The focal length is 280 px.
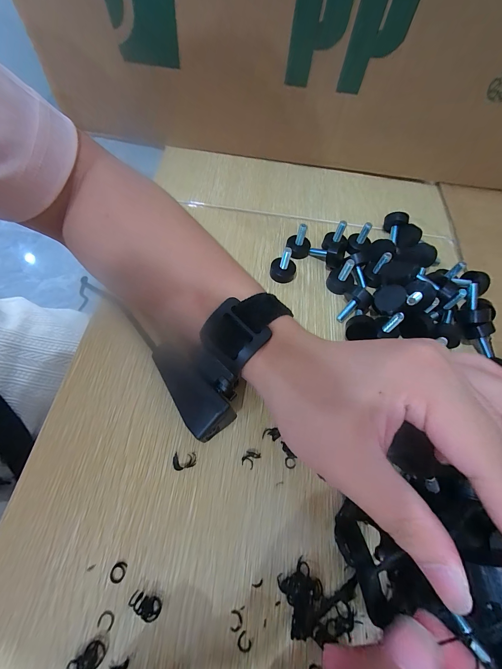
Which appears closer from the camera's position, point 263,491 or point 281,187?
point 263,491

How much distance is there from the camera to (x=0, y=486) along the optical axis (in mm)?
346

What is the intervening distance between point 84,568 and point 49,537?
0.03m

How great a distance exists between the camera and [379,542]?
178mm

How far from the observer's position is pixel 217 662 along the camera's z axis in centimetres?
14.7

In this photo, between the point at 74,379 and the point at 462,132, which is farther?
the point at 462,132

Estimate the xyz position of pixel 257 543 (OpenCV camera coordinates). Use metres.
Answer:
(0.004, 0.131, 0.173)

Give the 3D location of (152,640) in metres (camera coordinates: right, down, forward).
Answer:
(-0.054, 0.166, 0.150)

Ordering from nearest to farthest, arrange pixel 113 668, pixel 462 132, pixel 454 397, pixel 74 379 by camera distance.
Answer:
pixel 454 397
pixel 113 668
pixel 74 379
pixel 462 132

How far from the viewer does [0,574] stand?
15.7 cm

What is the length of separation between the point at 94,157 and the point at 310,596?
0.32 metres

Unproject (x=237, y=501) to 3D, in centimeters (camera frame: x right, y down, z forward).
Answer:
(-0.9, 11.0, 18.3)

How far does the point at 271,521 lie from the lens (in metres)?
0.18

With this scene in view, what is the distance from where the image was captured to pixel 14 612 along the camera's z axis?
150 mm

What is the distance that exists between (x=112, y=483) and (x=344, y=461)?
0.496 feet

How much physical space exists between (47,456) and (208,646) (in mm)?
150

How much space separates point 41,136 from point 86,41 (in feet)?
0.67

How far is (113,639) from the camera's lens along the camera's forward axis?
0.15m

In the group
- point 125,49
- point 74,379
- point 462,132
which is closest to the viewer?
point 74,379

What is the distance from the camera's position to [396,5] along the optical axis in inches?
8.33

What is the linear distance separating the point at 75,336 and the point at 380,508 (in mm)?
385

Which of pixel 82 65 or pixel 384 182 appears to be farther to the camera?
pixel 384 182

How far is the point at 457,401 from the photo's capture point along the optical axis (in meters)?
0.10
